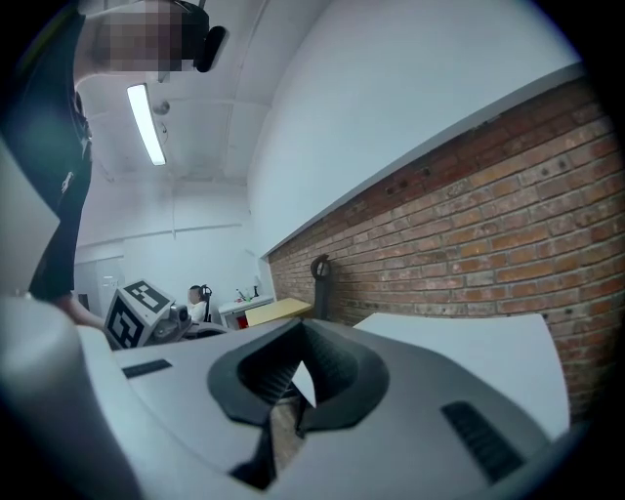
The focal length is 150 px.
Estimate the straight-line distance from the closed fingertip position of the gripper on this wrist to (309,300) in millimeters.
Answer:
1434

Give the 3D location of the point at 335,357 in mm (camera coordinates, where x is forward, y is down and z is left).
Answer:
(74, 64, -15)

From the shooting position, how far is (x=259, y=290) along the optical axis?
2.303 metres

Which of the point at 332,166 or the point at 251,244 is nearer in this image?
the point at 332,166

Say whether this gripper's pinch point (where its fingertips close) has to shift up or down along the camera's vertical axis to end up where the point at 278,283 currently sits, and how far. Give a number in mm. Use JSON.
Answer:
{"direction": "down", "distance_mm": 472}

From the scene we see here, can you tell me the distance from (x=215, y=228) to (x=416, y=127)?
2.667 metres

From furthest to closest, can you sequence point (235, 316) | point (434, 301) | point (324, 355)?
point (235, 316)
point (434, 301)
point (324, 355)

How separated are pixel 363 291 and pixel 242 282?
197.3 centimetres

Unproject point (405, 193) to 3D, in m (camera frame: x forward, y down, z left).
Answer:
(0.609, -0.264, -0.458)

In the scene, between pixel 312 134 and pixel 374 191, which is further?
pixel 312 134

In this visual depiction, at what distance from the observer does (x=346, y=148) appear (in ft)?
2.317

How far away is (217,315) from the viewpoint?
6.241ft

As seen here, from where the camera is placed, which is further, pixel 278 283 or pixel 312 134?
pixel 278 283

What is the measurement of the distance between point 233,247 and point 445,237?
8.390 ft

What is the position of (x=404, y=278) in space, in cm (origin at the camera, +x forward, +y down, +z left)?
(65.8, 14.8, -47.5)

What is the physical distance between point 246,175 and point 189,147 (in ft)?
3.655

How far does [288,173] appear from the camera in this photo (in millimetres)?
1281

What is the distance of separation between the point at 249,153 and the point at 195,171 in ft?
3.425

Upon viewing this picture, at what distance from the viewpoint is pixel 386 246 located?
73.6cm

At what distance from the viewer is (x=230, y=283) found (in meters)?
2.138

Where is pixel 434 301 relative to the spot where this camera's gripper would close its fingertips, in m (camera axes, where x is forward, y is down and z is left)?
(0.426, 0.183, -0.569)

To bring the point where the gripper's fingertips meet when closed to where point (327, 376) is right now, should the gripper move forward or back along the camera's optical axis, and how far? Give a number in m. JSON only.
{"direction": "back", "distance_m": 0.031}

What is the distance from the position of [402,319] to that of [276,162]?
1.765 m

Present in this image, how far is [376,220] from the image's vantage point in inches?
30.36

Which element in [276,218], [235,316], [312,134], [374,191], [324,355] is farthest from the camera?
[235,316]

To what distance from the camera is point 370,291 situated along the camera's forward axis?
2.763ft

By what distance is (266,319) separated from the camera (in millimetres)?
1142
